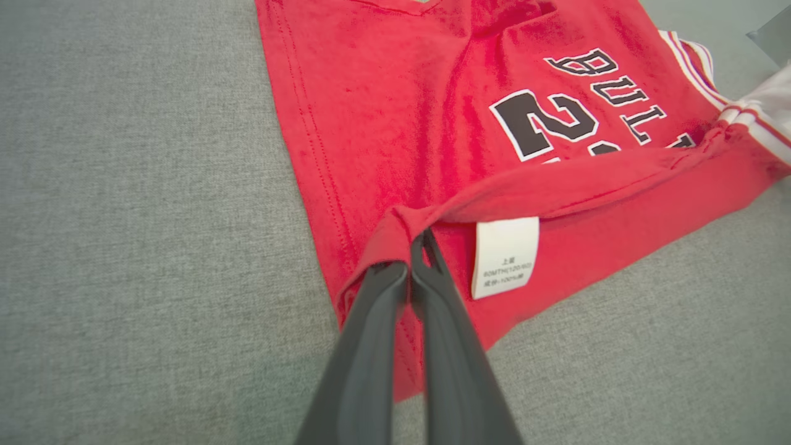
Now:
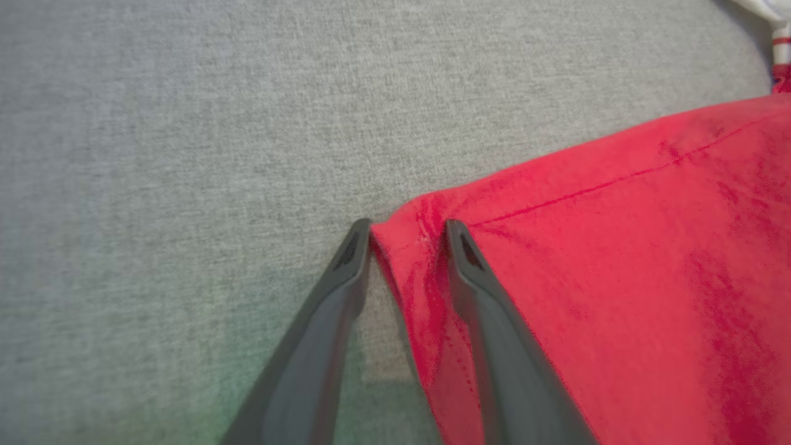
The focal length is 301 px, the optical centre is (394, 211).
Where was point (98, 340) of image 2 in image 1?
[116, 155]
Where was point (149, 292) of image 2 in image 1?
[149, 135]
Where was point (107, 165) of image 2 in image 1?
[136, 80]
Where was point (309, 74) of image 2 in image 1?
[255, 47]
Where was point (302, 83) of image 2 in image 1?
[250, 51]
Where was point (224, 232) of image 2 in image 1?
[195, 112]
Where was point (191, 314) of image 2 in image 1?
[171, 147]
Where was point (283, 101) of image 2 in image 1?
[238, 58]
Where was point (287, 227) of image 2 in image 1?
[230, 112]
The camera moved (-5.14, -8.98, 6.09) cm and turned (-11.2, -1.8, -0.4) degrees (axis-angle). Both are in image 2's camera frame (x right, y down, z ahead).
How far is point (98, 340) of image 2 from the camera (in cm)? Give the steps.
Same point in image 1: (116, 155)
Lens distortion: too large to triangulate
Estimated depth ≈ 7.6 cm
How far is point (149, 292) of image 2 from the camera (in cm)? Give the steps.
Same point in image 1: (149, 135)
Lens distortion: too large to triangulate
Estimated depth ≈ 8.0 cm
